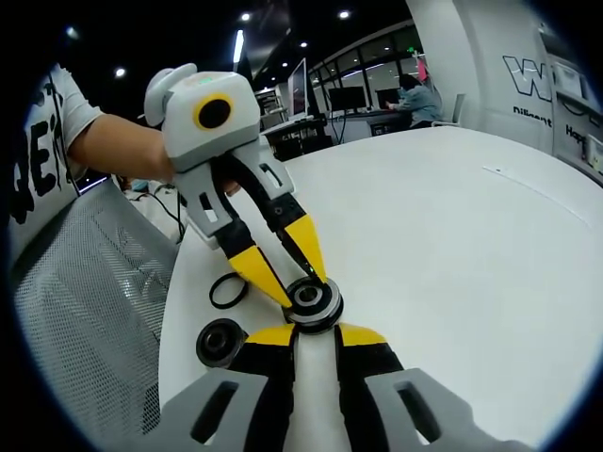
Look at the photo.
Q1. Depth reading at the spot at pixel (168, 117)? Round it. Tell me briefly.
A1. Looks like 3 inches.

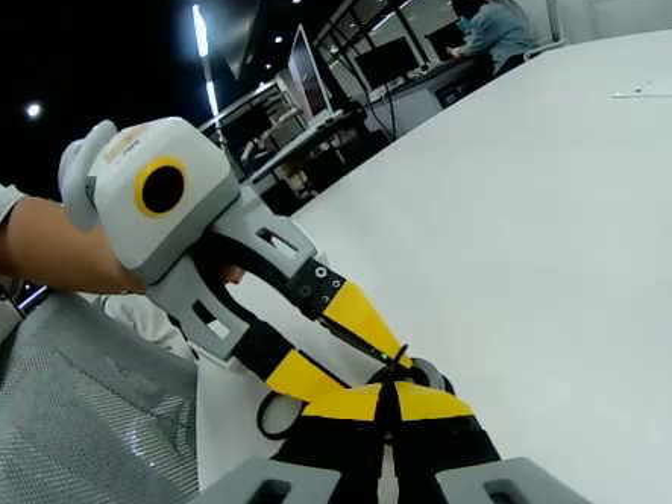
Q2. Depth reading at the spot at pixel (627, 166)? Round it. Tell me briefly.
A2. Looks like 6 inches.

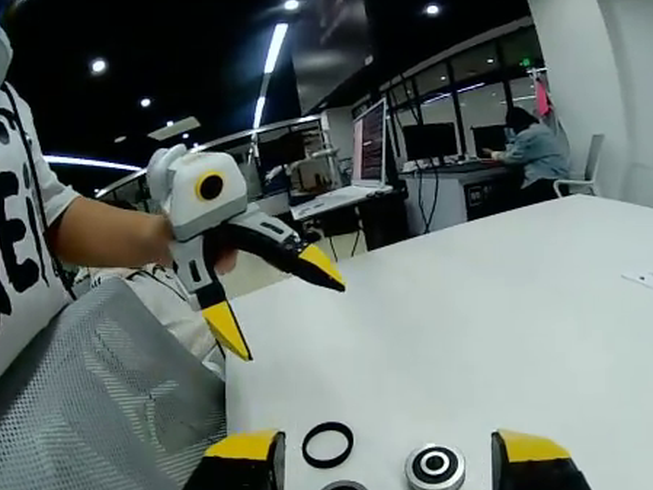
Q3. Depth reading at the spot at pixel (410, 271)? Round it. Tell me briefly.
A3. Looks like 21 inches.

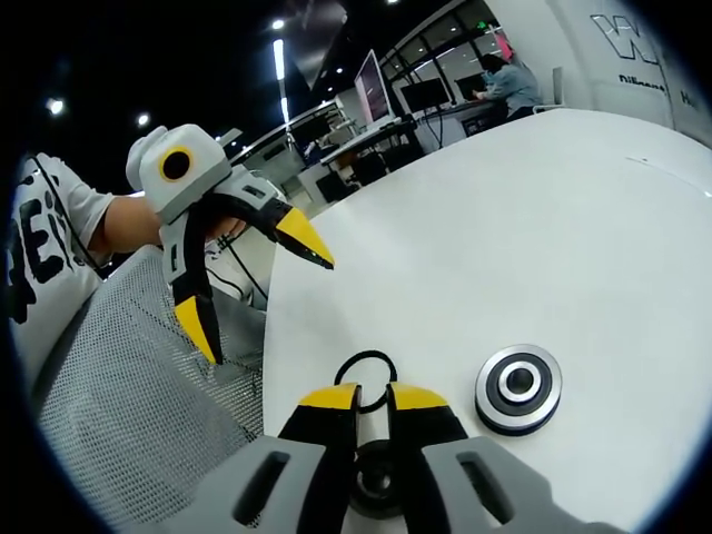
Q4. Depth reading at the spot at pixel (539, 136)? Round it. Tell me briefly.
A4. Looks like 14 inches.

